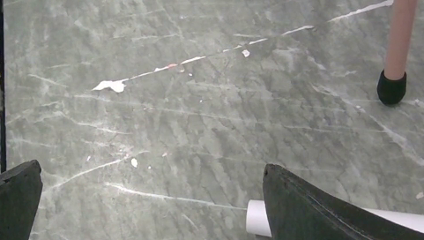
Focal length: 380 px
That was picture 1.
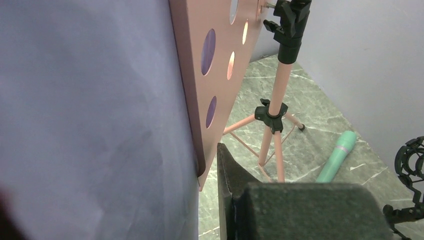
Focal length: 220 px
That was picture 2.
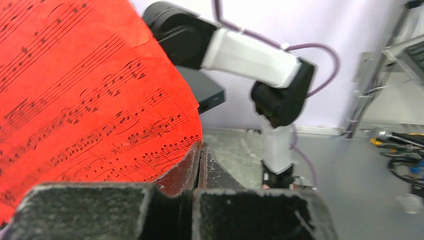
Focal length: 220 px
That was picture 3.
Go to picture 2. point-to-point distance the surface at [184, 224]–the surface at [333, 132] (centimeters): 69.8
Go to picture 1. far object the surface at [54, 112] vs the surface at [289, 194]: surface at [54, 112]
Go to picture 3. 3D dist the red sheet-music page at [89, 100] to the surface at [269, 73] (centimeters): 26.4
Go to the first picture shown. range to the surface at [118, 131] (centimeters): 35.3
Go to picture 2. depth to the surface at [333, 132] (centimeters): 66.7
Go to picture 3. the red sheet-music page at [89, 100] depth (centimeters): 14.5
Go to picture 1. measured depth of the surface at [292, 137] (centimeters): 32.8
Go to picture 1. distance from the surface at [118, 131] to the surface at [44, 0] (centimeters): 19.4
